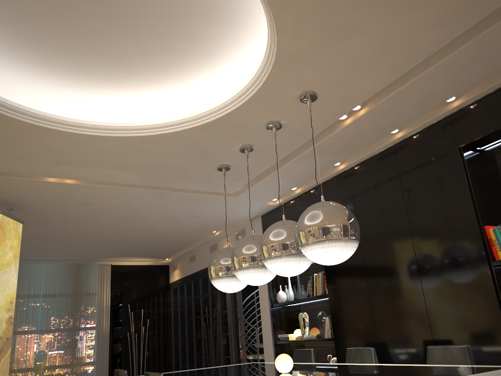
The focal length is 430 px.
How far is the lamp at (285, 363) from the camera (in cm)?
300.6
